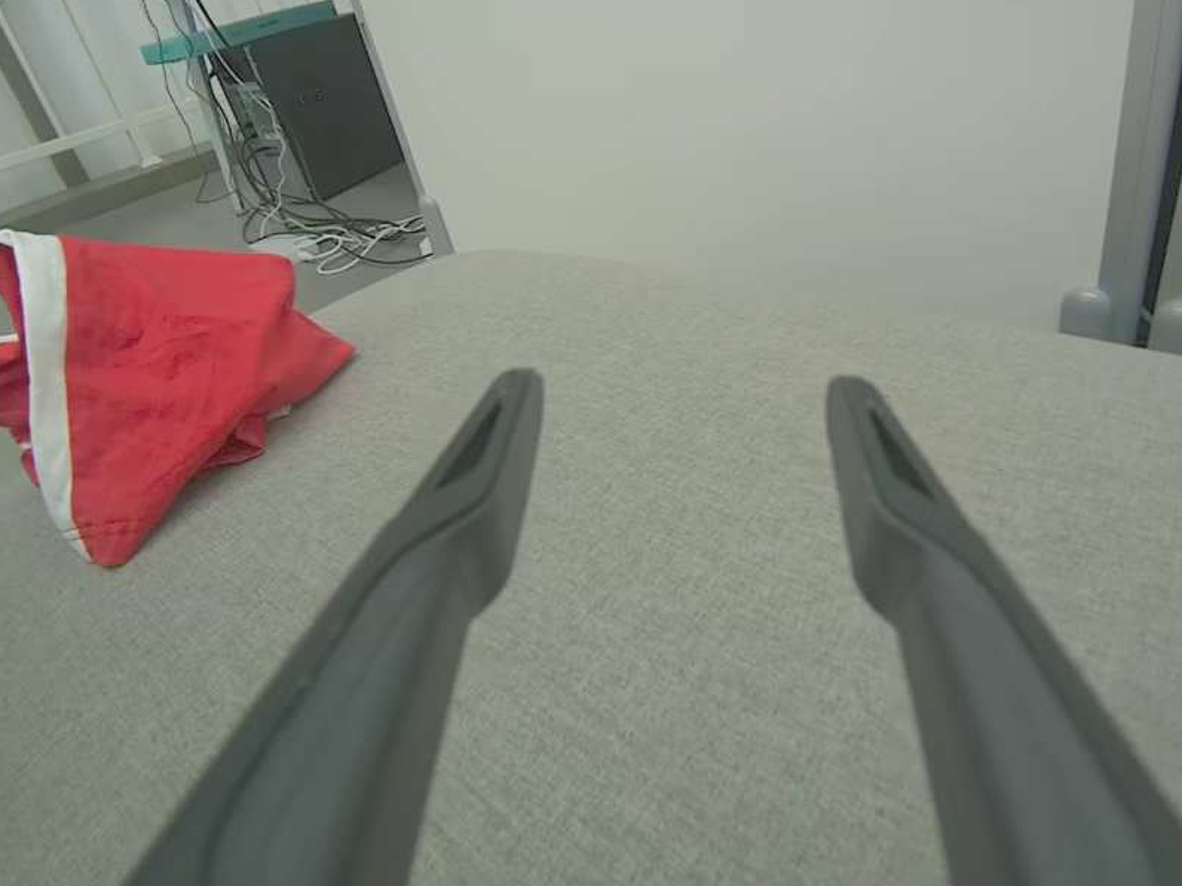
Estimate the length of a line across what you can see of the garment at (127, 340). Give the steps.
Actual size ≈ 14.0 cm
Opposite edges: (38, 234), (232, 464)
Size in the image = √((232 - 38)² + (464 - 234)²) = 301 px
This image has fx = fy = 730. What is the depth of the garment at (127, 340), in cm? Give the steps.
Depth = focal length × actual size / size in the image = 730 × 14.0 / 301 = 34.0 cm
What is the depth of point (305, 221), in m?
2.08
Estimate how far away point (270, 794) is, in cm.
5.4
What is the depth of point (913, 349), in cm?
36.8
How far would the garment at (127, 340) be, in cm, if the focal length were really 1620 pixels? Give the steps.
Depth = focal length × actual size / size in the image = 1620 × 14.0 / 301 = 75.3 cm
